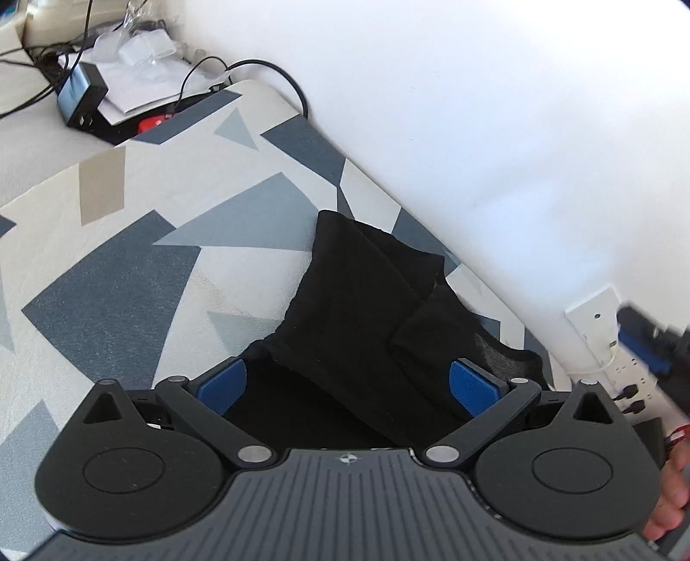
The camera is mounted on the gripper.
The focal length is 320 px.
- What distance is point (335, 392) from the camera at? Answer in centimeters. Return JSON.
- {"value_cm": 22.3}
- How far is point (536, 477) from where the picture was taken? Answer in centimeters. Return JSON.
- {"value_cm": 4.7}
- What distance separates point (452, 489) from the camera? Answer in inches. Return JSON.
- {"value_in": 1.9}
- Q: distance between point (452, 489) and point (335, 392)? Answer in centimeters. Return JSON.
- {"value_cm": 18.1}
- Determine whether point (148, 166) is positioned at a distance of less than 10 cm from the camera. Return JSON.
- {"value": false}
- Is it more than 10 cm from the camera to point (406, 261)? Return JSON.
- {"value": true}
